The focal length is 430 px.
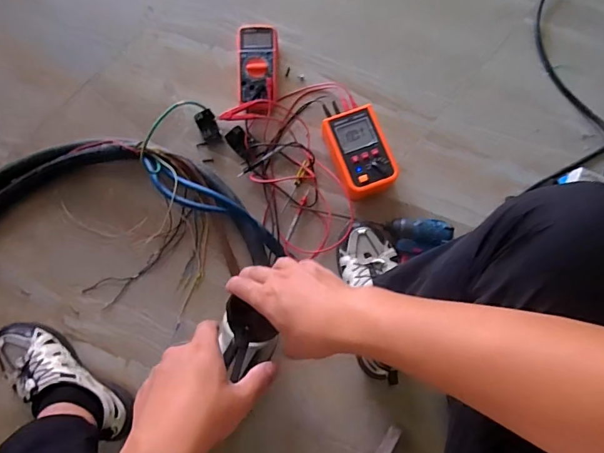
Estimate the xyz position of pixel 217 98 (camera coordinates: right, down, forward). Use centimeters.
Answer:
(-17.4, -26.3, 87.8)

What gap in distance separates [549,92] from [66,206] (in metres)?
1.021

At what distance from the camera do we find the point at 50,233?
32.83 inches

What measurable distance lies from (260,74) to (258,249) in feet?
1.182

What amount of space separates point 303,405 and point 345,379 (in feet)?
0.291

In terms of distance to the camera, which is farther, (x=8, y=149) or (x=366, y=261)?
(x=8, y=149)

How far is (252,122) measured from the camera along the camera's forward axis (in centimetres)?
86.4

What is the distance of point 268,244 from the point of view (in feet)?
2.625

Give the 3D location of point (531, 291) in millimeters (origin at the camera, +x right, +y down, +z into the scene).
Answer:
(172, 49, 321)

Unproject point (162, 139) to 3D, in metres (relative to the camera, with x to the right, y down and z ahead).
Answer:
(-0.293, -0.182, 0.898)

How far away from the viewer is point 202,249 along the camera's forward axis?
0.828 metres

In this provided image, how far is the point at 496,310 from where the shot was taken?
29.5cm

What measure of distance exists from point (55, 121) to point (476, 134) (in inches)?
34.65

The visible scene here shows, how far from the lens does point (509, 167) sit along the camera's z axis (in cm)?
86.2

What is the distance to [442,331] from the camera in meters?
0.296

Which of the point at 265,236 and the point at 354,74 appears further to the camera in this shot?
the point at 354,74

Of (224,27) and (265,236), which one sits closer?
(265,236)

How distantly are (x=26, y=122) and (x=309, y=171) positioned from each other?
0.592 metres

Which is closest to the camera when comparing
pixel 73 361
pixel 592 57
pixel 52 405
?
pixel 52 405

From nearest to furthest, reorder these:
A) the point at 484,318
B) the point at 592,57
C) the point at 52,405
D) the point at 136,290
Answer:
the point at 484,318, the point at 52,405, the point at 136,290, the point at 592,57

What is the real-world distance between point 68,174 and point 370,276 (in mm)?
618

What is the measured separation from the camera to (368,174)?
803 mm

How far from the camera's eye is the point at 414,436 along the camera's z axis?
0.739 metres
